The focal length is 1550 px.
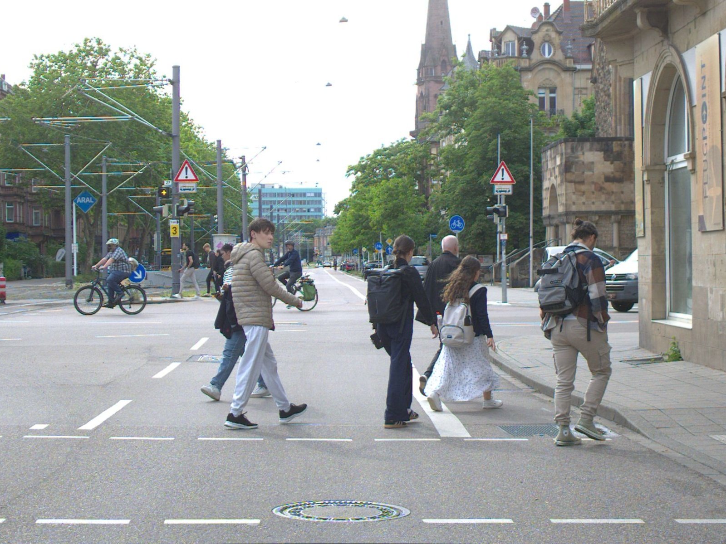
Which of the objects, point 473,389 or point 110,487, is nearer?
point 110,487

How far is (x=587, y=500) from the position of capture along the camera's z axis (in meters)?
9.28

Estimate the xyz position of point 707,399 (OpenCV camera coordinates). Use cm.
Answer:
(329, 121, 1496)

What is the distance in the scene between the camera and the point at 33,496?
370 inches

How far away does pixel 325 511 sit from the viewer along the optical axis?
8.97 meters

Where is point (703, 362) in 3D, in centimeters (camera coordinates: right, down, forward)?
(418, 111, 1922)

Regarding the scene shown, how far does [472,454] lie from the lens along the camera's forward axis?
11.7 metres

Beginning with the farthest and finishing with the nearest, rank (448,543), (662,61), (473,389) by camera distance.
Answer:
(662,61)
(473,389)
(448,543)

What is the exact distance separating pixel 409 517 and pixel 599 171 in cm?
6480

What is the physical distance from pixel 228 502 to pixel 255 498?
19 centimetres

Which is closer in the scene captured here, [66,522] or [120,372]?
[66,522]

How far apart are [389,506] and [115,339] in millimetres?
18465

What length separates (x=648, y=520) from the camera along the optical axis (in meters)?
8.74

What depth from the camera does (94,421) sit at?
13.8 meters

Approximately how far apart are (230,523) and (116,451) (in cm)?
335

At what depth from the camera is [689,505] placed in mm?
9171

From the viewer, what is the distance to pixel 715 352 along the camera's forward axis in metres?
18.7

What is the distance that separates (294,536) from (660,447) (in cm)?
494

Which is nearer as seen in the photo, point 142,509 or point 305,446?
point 142,509

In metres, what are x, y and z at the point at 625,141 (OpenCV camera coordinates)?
(12.13, -6.03, 72.29)

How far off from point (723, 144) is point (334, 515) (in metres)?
10.5

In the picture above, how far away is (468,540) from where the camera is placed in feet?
26.6

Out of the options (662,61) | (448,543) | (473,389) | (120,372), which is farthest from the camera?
(662,61)
